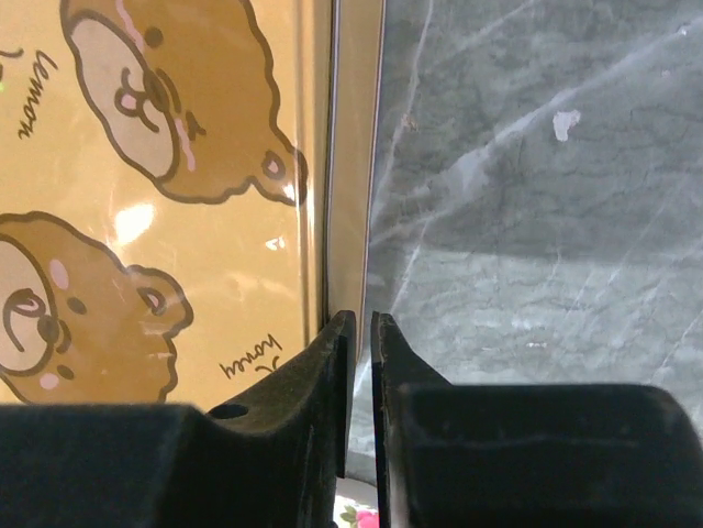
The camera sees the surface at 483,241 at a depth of 167 millimeters.
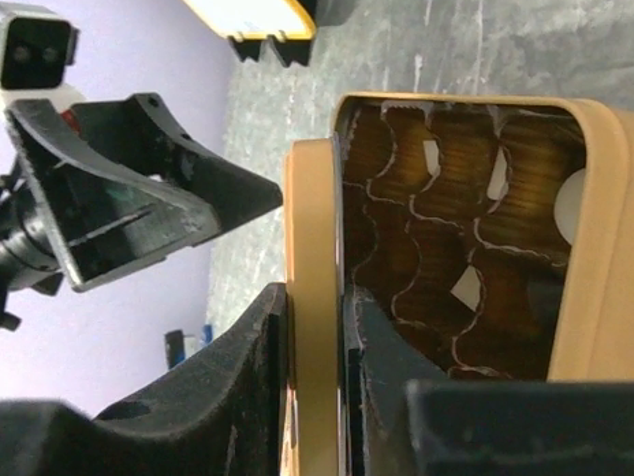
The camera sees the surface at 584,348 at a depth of 151 millimeters.
